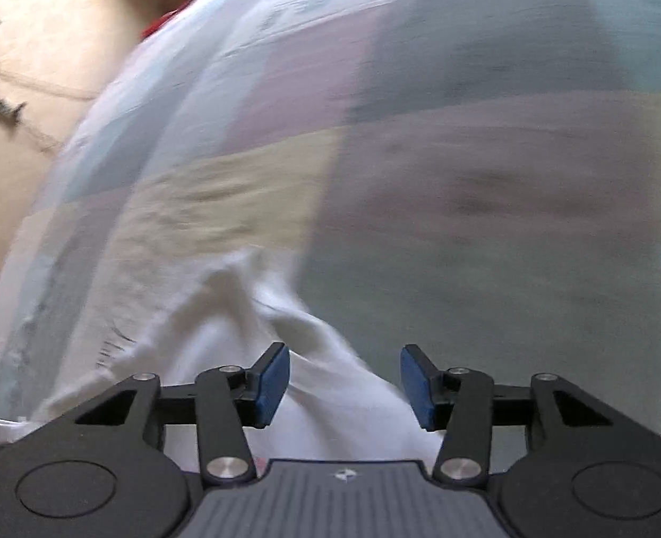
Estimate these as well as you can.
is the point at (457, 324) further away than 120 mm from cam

Yes

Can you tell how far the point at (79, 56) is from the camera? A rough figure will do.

1547 mm

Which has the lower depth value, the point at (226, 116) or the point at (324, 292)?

The point at (324, 292)

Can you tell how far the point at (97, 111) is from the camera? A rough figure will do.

999 mm

